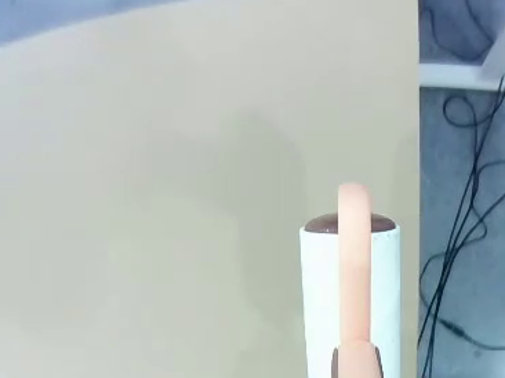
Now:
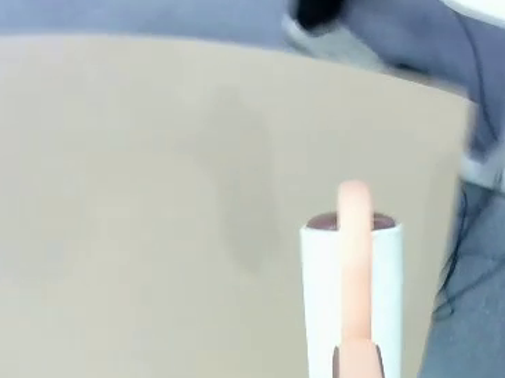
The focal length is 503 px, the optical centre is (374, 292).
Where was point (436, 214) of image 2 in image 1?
[400, 136]
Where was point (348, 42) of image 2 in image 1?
out of view
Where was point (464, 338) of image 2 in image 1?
out of view
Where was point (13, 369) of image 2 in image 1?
out of view
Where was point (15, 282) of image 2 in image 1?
out of view
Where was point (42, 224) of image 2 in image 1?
out of view
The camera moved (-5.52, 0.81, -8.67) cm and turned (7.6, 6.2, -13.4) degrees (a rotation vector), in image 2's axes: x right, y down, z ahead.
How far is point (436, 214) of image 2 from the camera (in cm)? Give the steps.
Same point in image 1: (400, 136)
Lens distortion: too large to triangulate
Depth ≈ 44.3 cm
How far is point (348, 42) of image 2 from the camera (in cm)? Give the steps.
Same point in image 1: out of view, so can't triangulate
Depth ≈ 134.9 cm
